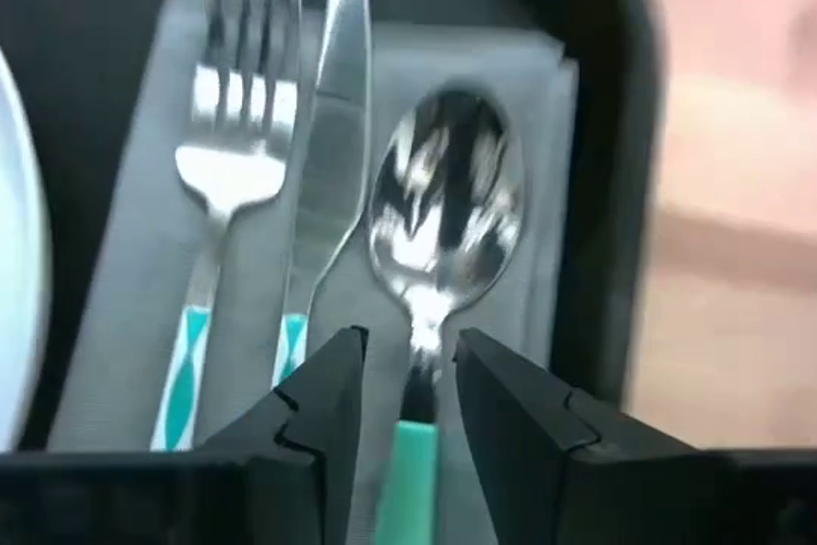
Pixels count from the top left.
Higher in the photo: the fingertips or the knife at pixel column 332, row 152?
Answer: In the photo, the knife at pixel column 332, row 152 appears higher than the fingertips.
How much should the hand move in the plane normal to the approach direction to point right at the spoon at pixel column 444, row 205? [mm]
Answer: The in-plane displacement from the gripper axis to the spoon at pixel column 444, row 205 amounts to 8 mm to the right and 26 mm up.
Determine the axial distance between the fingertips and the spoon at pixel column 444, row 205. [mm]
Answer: Estimated 31 mm.
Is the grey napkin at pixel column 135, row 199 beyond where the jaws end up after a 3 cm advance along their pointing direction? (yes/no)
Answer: yes
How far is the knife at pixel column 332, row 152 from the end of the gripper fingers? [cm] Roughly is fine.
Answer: The fingertips are 6 cm from the knife at pixel column 332, row 152.
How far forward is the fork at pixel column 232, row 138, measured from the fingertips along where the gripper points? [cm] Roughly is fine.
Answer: Approx. 4 cm.
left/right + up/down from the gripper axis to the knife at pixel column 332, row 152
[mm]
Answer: The alignment correction needed for the knife at pixel column 332, row 152 in gripper coordinates is 22 mm to the left and 38 mm up.
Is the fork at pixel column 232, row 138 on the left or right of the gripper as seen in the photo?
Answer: The answer is left.
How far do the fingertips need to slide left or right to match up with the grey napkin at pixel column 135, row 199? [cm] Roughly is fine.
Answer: Should be 8 cm to the left.
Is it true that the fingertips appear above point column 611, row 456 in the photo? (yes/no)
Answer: Yes.
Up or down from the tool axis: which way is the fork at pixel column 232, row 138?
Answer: For pointing at the fork at pixel column 232, row 138, the required vertical shift in the gripper frame is up.
